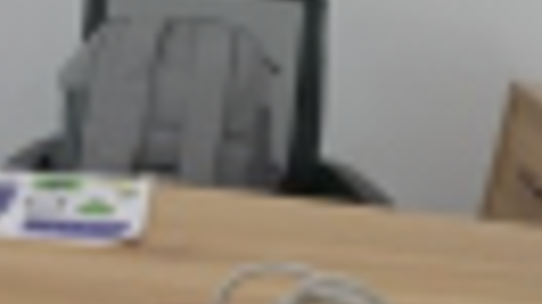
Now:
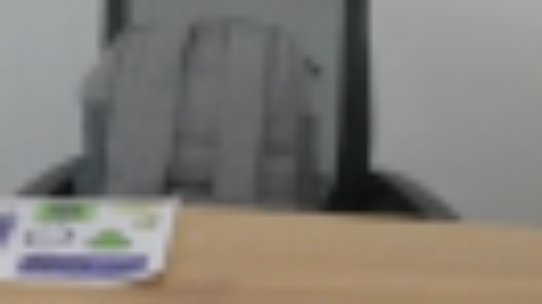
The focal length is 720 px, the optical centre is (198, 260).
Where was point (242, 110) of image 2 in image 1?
[206, 102]
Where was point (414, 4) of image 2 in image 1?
[371, 8]
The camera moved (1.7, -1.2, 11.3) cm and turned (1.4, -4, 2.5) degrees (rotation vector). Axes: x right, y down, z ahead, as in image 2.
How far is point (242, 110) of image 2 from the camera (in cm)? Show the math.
In image 1: (206, 102)
Lens distortion: small
With the camera's turn undone = (206, 102) rotated by (-1.4, 4, -2.5) degrees = (250, 119)
Shift in y = 119 - 110 = 9 px, too small to triangulate
Depth: about 92.6 cm
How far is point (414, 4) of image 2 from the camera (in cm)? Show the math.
In image 1: (371, 8)
Lens distortion: too large to triangulate
Depth: about 148.2 cm
